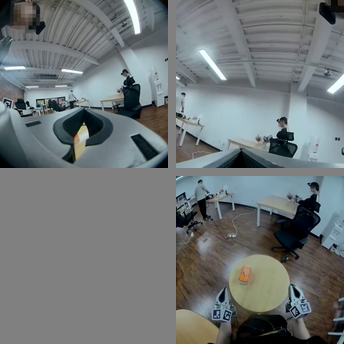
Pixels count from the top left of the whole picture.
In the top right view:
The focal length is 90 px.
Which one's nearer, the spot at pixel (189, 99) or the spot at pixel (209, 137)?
It looks like the spot at pixel (209, 137) is nearer.
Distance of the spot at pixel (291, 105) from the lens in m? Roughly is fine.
Depth: 2.6 m.
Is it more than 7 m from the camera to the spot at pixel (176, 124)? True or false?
false
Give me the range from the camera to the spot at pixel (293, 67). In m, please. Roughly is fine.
I'd say 2.5 m.
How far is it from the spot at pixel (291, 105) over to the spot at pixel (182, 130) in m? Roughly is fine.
My estimate is 4.7 m.
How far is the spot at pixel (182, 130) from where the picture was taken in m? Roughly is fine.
About 2.5 m from the camera.
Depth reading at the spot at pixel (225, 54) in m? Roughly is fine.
2.5 m from the camera.
